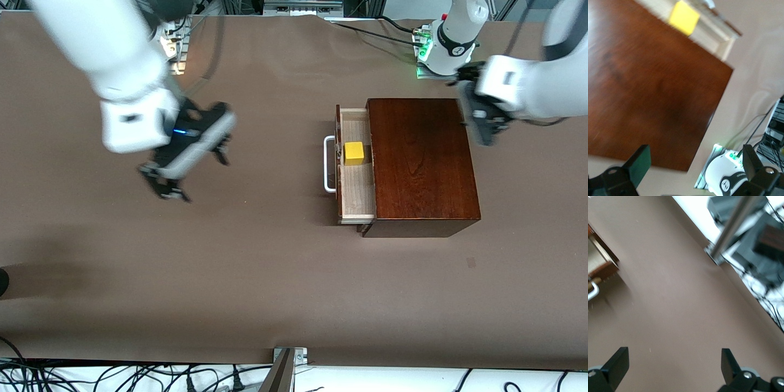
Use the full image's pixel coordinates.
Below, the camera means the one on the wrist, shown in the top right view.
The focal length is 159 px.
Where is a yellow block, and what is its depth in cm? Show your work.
Position in the image: (684, 17)
Edge pixels: (672, 10), (695, 25)
Size in the image = sqrt((695 - 672)**2 + (25 - 10)**2) = 27 px
Physical size ~ 5.6 cm
Depth = focal length * physical size / size in the image = 159 * 5.6 / 27 = 33.0 cm
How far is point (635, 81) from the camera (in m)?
0.264
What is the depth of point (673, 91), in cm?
30.0
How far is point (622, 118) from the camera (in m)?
0.263
